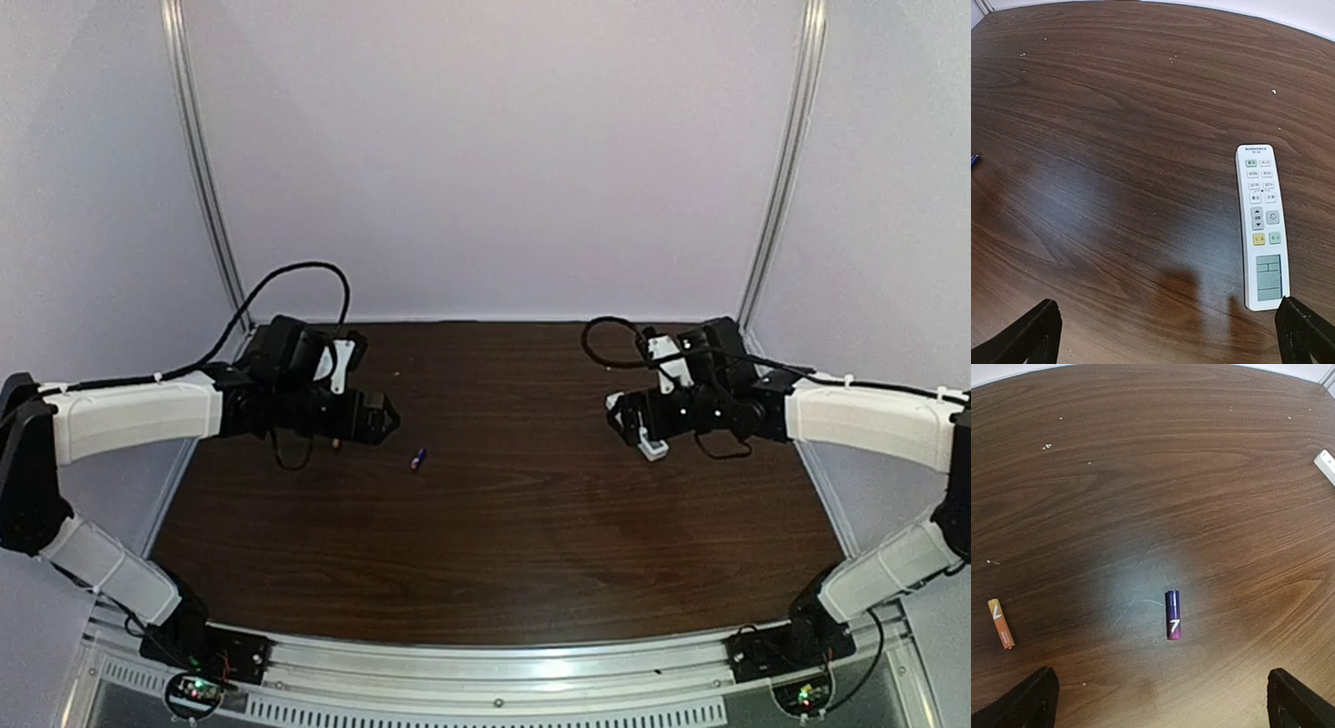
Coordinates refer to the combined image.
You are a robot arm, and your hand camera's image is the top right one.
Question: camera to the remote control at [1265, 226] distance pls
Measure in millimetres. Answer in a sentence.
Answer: Relative to the camera, the remote control at [1265, 226] sits at a depth of 199 millimetres.

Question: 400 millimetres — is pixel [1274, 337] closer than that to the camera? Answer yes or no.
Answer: Yes

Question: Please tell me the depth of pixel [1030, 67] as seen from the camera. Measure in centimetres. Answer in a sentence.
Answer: Pixel [1030, 67] has a depth from the camera of 36.3 centimetres.

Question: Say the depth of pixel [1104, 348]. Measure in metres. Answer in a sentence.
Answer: Pixel [1104, 348] is at a depth of 0.199 metres.

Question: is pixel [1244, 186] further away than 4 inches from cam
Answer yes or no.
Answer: Yes

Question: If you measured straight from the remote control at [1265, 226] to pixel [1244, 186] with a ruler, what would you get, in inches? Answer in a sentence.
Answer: The remote control at [1265, 226] and pixel [1244, 186] sit about 1.6 inches from each other.

